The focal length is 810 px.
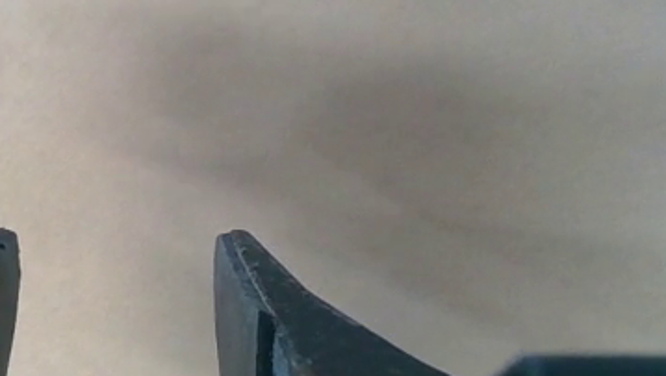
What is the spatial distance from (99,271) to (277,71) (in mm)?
79

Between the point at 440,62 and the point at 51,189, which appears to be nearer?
the point at 440,62

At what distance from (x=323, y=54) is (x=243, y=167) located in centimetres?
3.3

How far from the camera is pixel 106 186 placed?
20.5cm

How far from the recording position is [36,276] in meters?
0.223

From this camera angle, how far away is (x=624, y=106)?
163 mm

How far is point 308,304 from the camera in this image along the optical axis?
0.106 metres

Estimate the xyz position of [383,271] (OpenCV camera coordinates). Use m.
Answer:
(0.010, 0.018, 0.183)

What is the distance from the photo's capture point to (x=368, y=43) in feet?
0.566

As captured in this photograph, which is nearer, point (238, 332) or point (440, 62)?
point (238, 332)

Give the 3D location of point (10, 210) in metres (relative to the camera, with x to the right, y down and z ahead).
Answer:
(-0.093, 0.007, 0.219)

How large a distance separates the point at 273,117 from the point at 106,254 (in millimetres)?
65

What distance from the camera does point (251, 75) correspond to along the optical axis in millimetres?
181

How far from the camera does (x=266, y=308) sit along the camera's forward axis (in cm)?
10.2

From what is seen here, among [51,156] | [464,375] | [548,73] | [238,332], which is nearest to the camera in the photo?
[238,332]

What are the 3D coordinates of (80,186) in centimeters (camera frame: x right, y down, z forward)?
(-6.7, 0.0, 20.8)

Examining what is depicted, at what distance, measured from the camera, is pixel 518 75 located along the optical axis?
16.7cm

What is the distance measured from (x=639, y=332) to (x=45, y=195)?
0.474 ft

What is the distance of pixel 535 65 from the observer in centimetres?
16.5

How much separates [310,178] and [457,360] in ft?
0.163

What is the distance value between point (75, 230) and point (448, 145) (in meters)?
0.103

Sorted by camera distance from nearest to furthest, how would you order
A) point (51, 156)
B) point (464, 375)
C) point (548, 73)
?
point (548, 73) → point (464, 375) → point (51, 156)

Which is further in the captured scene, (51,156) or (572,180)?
(51,156)
